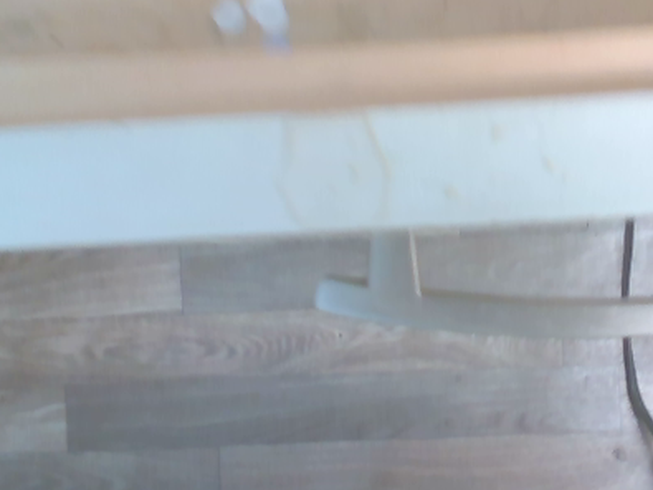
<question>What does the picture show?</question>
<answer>A close, blurry view past a wooden edge and a pale, marked panel, with a pale curved bar and a dark cable over wood-look flooring.</answer>
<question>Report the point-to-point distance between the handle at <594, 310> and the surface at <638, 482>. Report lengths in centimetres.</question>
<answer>82.9 cm</answer>
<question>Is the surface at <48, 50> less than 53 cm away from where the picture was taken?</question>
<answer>yes</answer>
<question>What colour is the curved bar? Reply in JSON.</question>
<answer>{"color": "white"}</answer>
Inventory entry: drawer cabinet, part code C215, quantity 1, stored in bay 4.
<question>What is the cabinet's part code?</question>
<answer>C215</answer>
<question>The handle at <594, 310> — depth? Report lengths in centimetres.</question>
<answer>20.9 cm</answer>
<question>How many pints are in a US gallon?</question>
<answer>8 pints</answer>
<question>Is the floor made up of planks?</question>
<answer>Yes, wood-look planks.</answer>
